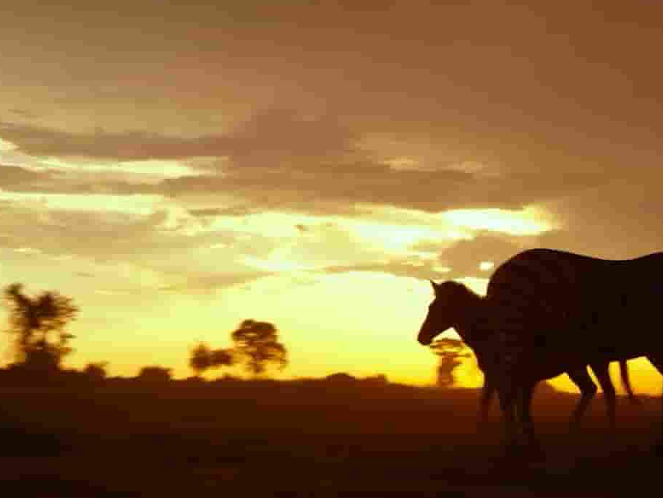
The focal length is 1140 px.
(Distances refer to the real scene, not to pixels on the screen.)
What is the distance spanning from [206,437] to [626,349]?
6730 millimetres

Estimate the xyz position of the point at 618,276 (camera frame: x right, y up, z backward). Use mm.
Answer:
(3923, -373, -15362)

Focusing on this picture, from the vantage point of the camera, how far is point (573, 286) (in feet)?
50.8

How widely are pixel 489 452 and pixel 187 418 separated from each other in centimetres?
819

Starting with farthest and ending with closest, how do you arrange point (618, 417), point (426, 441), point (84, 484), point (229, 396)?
point (229, 396) > point (618, 417) > point (426, 441) > point (84, 484)

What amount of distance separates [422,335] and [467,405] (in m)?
12.3

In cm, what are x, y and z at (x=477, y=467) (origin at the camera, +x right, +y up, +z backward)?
(185, -276, -1435)

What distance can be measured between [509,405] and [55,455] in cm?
636

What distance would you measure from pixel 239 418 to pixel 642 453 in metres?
9.77

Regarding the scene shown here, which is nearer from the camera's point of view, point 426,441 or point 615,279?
point 615,279

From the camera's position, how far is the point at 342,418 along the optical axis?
24367 mm

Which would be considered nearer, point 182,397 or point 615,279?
point 615,279

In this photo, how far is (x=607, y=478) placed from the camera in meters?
13.1

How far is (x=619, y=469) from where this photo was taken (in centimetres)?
1379

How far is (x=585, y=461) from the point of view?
1476cm

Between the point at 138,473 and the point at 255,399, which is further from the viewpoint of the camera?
the point at 255,399

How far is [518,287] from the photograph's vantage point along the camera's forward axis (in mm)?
15763

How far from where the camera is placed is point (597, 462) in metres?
14.5

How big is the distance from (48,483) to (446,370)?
134 feet

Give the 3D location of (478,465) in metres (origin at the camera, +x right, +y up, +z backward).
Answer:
(1.89, -2.78, -14.60)

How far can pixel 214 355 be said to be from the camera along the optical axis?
64082mm

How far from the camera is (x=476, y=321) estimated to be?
64.1ft

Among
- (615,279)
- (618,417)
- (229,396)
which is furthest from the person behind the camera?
(229,396)
